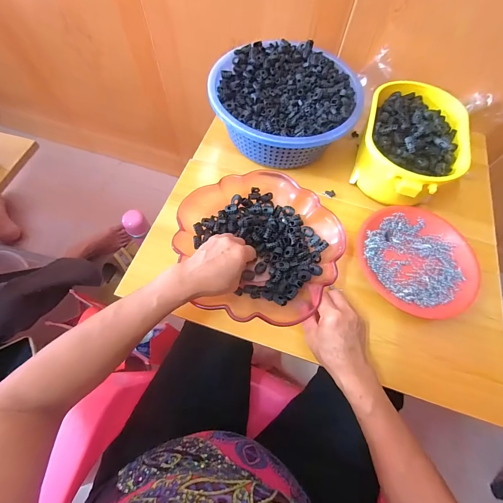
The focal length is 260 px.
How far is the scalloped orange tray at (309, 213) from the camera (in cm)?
40.6
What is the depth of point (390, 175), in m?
0.433
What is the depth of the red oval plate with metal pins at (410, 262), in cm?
43.8
